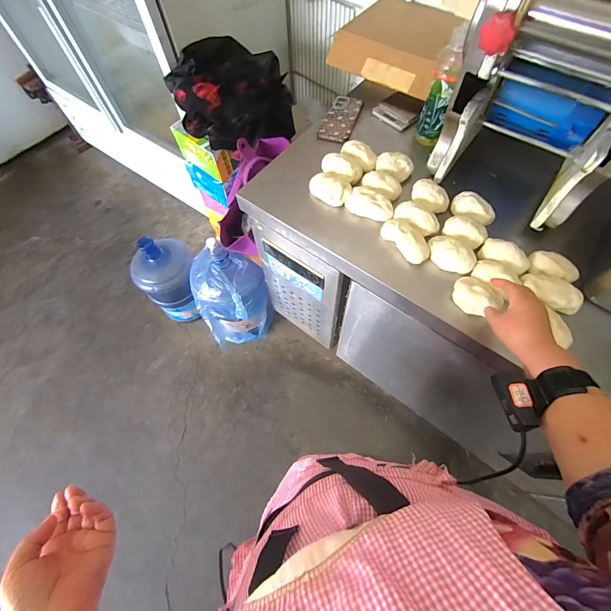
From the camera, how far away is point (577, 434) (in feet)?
1.079

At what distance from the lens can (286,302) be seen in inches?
44.48

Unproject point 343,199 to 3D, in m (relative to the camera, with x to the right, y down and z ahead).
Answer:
(0.082, -0.228, 0.686)

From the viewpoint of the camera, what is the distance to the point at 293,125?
1090mm

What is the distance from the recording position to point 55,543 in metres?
0.338

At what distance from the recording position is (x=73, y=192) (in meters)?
1.879

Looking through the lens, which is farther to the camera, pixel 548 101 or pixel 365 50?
pixel 365 50

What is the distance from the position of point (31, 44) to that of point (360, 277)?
2075 mm

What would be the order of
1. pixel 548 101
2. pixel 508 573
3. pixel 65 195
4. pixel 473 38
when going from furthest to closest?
pixel 65 195
pixel 548 101
pixel 473 38
pixel 508 573

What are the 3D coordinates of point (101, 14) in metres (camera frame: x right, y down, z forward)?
(-1.108, -1.585, 1.737)

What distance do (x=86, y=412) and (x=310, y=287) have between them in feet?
3.684

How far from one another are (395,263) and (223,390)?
3.136 feet

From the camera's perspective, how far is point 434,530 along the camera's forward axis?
0.689 feet

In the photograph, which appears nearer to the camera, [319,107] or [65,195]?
[319,107]

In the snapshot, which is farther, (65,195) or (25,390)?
(65,195)

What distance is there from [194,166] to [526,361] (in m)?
1.117

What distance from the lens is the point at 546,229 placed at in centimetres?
64.7

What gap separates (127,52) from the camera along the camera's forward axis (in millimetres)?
1918

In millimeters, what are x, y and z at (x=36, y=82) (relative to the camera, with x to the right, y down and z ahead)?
(-1442, -1198, 1711)

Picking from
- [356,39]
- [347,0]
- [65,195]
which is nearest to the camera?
[356,39]

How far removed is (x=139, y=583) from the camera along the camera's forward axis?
1059mm

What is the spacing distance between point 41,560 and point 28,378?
56.88 inches

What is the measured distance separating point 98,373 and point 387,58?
5.025 ft
